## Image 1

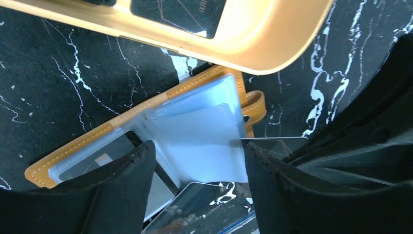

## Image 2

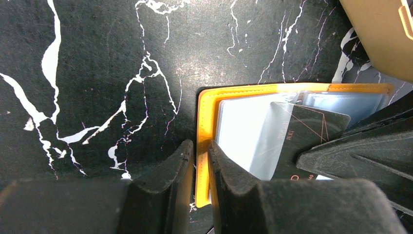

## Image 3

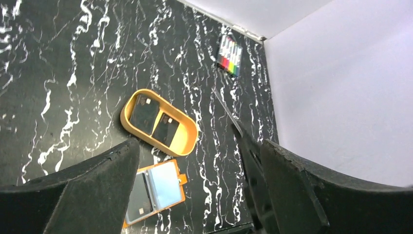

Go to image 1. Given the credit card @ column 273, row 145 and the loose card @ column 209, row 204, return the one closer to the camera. the credit card
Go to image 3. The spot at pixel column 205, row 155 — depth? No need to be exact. around 60 centimeters
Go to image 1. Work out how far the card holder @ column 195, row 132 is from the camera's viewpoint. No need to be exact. around 16 centimeters
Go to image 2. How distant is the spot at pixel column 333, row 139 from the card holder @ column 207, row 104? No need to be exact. around 9 centimeters
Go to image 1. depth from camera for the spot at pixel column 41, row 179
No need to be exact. around 13 centimeters
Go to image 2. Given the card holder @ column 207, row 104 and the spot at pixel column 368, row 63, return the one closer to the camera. the card holder @ column 207, row 104
